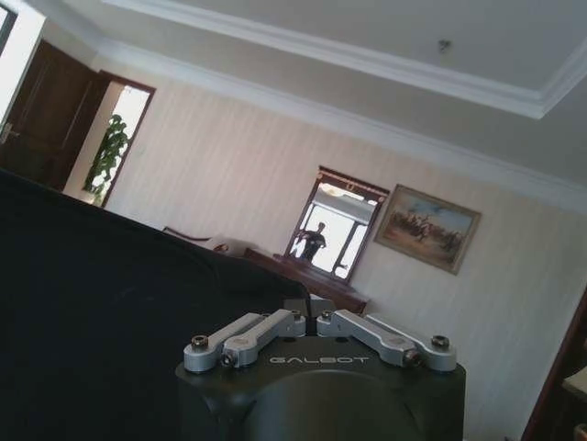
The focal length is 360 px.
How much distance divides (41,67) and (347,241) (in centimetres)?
387.8

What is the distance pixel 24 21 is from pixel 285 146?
323.9 centimetres

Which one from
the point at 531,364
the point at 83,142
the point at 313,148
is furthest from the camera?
the point at 83,142

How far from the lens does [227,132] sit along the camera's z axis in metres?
4.033

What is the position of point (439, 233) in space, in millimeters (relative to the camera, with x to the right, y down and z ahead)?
(1381, 100, 3304)

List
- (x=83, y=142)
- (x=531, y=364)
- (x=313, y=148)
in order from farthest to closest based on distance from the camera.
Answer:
(x=83, y=142)
(x=313, y=148)
(x=531, y=364)

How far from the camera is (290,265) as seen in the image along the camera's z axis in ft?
10.621

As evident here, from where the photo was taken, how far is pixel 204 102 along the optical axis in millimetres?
4151

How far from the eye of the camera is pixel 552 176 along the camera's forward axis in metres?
3.085

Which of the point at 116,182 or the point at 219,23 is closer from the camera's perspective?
the point at 219,23

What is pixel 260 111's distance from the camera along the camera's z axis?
12.949 feet

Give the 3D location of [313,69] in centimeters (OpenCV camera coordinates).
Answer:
(19.5, -128.6, 300.0)

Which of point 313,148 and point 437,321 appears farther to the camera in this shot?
point 313,148

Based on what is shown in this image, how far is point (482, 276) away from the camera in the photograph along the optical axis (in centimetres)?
317.7

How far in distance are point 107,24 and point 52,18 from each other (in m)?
0.598

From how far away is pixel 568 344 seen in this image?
282.5 centimetres

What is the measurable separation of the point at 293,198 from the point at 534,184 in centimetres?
219.8

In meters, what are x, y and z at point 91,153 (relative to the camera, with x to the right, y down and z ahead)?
(-2.675, -0.930, 4.802)

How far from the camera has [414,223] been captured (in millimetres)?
3373

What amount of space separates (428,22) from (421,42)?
221mm

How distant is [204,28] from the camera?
3094 millimetres

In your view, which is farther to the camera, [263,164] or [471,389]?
[263,164]

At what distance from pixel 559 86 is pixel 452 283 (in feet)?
5.859
